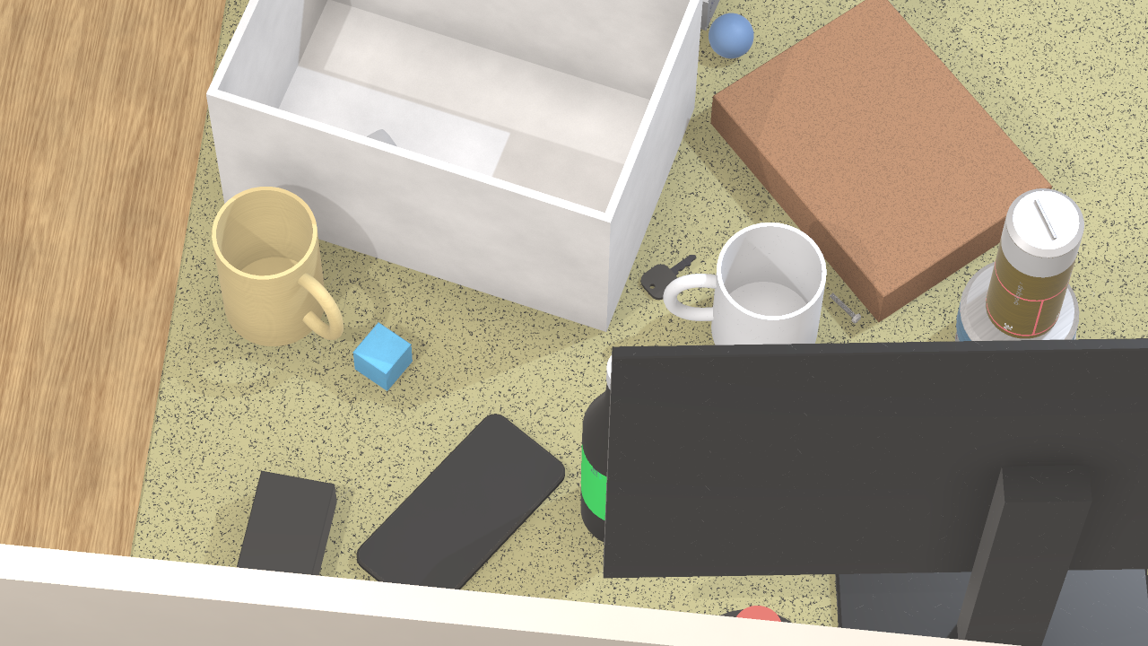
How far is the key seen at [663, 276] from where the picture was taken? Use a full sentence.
The estimated depth of the key seen at [663, 276] from the camera is 8.6 feet.
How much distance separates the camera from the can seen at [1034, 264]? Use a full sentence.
Seen from the camera, the can seen at [1034, 264] lies at a depth of 7.9 feet.
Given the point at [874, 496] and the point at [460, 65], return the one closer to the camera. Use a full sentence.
Between the point at [874, 496] and the point at [460, 65], the one more in the foreground is the point at [874, 496].
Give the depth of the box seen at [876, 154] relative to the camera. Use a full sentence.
The box seen at [876, 154] has a depth from the camera of 8.6 feet.
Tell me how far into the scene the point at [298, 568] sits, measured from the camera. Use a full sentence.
The camera is separated from the point at [298, 568] by 8.1 feet.
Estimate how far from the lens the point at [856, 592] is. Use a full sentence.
In this image, the depth of the point at [856, 592] is roughly 8.2 feet.
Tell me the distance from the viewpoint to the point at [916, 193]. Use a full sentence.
The scene depth at the point at [916, 193] is 8.5 feet.
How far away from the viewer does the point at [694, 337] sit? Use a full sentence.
The camera is separated from the point at [694, 337] by 8.5 feet.
